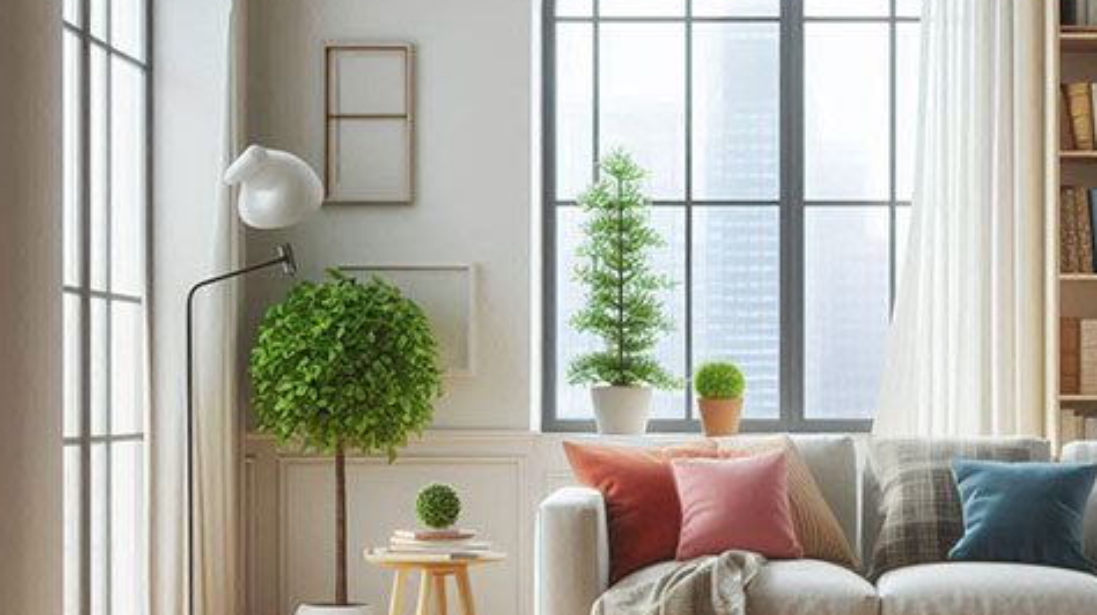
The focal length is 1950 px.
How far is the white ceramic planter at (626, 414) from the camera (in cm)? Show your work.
Endpoints: (590, 400), (653, 400)
Physical span ≈ 21.0 cm
Span in the image = 653 − 590 = 63 px
Depth = focal length × physical span ÷ span in the image = 1950 × 21.0 ÷ 63 = 650.0 cm
